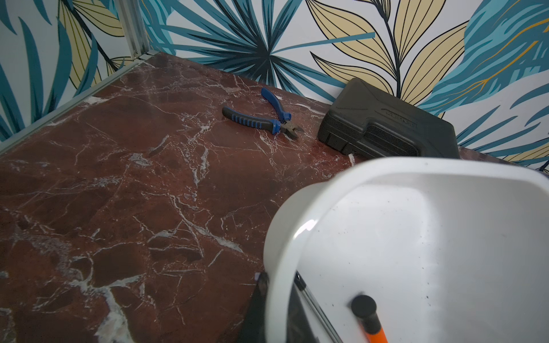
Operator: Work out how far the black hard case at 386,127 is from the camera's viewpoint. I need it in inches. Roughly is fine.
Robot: 13 inches, roughly.
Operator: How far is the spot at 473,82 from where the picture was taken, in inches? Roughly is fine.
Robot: Looks like 16 inches.
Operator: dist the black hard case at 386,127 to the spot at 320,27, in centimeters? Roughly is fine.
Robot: It comes to 24 centimeters.
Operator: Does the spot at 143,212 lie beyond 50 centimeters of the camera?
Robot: no
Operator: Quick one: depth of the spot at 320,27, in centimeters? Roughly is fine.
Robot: It's roughly 39 centimeters from the lens.
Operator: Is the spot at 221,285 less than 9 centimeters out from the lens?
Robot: no
